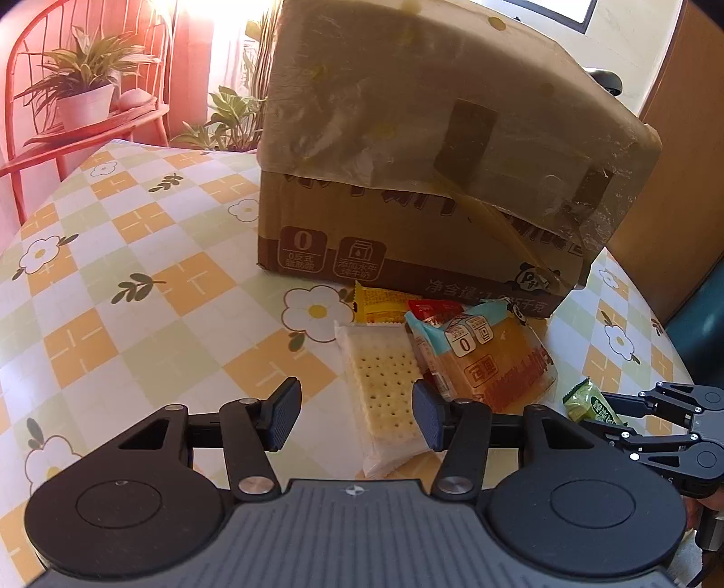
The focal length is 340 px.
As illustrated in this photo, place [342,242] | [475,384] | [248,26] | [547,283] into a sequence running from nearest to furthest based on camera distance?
[475,384]
[342,242]
[547,283]
[248,26]

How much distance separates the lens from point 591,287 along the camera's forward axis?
1.263 ft

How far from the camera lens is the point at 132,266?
247 mm

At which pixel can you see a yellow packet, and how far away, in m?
(377, 305), 0.264 m

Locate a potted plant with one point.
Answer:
(82,98)

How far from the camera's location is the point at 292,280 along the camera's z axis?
0.908 ft

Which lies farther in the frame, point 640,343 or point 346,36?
point 640,343

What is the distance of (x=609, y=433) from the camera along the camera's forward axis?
193 mm

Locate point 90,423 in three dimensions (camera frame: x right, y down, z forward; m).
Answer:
(-0.171, 0.075, 0.158)

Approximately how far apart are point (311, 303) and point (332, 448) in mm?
116

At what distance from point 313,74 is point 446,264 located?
0.172m

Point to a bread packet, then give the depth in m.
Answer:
(488, 358), 0.194 m

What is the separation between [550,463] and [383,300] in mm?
213

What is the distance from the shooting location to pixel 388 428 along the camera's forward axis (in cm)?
18.9

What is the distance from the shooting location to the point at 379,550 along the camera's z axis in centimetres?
4.4

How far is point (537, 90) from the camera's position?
148 mm

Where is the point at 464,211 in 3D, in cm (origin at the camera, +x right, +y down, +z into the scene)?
(7.6, -6.6, 22.2)

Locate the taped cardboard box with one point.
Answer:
[407,158]

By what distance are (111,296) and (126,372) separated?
0.246ft

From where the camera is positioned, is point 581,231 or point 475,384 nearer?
point 475,384

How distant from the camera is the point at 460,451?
7.2cm
